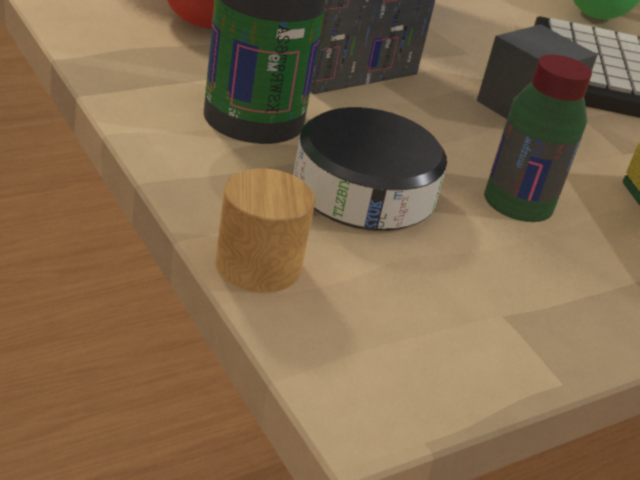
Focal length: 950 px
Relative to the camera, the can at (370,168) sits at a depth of 511 mm.
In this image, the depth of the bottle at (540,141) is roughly 528 mm.
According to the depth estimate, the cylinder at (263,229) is 444 mm from the camera.
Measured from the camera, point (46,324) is 1388 mm away.
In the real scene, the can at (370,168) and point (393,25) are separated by 179 mm, point to point.
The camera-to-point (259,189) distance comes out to 459 mm.
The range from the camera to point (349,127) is 544 mm.
